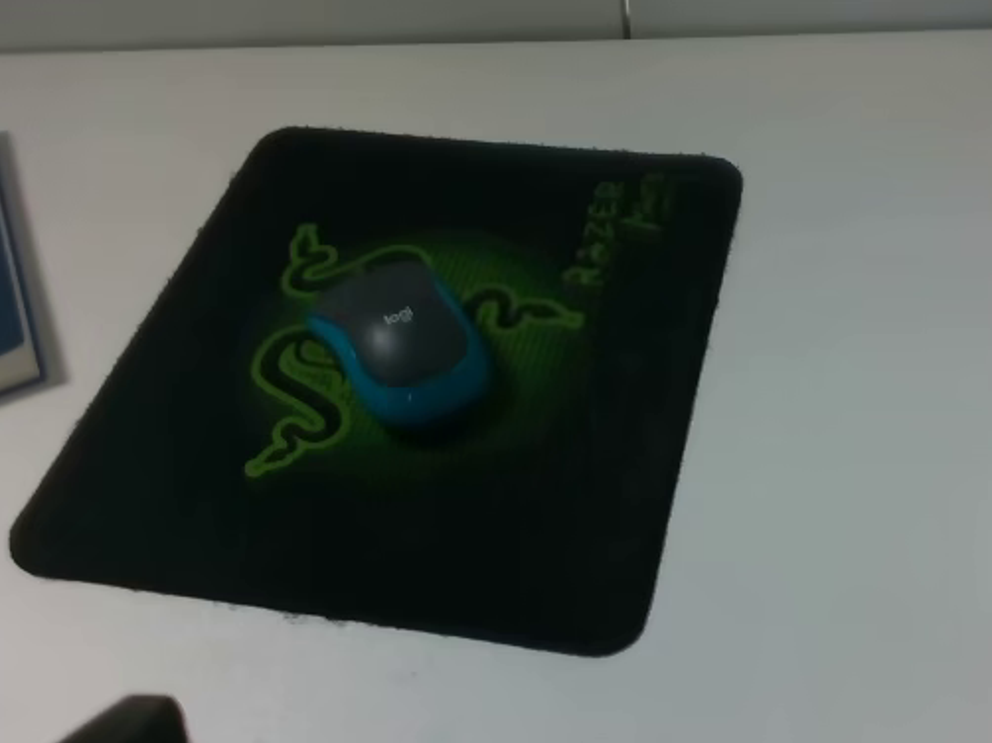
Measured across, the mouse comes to fifty-four millimetres.
